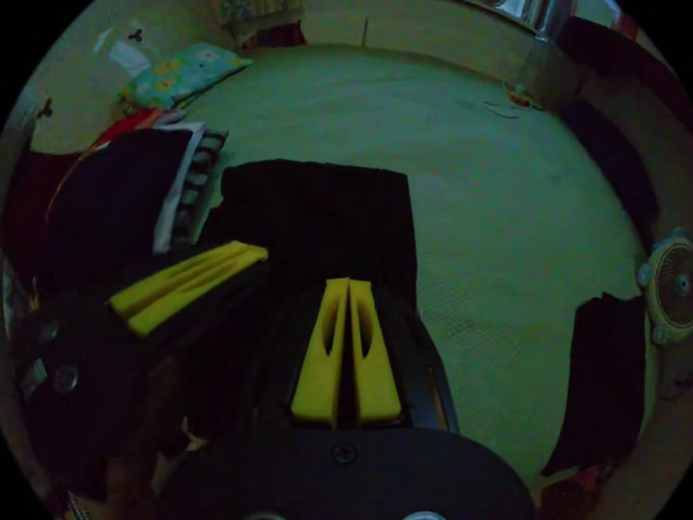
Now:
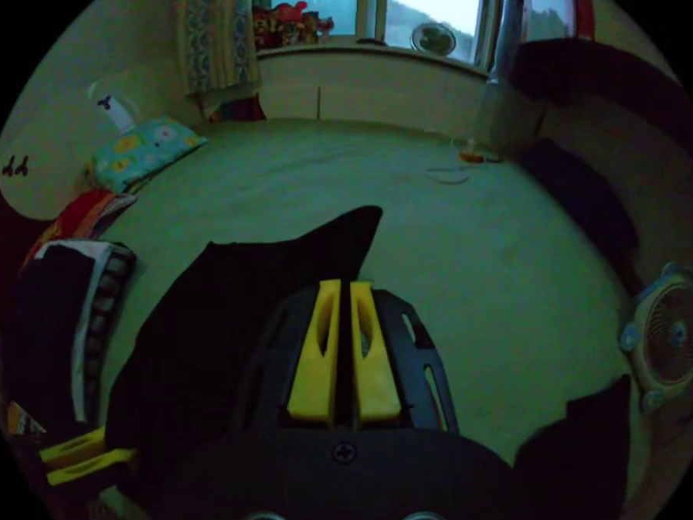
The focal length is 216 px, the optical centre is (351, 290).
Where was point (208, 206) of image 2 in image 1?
[289, 106]
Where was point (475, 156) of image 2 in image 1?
[522, 99]
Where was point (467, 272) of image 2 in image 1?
[529, 182]
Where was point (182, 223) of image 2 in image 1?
[265, 119]
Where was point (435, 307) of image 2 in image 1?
[513, 199]
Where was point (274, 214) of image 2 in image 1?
[366, 114]
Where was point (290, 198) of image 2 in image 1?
[376, 105]
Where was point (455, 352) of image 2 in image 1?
[531, 230]
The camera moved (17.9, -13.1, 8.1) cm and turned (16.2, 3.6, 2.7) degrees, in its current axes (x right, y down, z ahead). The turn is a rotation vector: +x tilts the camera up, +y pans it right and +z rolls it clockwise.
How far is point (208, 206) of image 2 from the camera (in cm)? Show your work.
Same point in image 1: (289, 106)
Lens distortion: too large to triangulate
Depth: about 52.2 cm
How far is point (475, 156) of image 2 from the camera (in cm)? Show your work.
Same point in image 1: (522, 99)
Lens distortion: too large to triangulate
Depth: about 87.3 cm
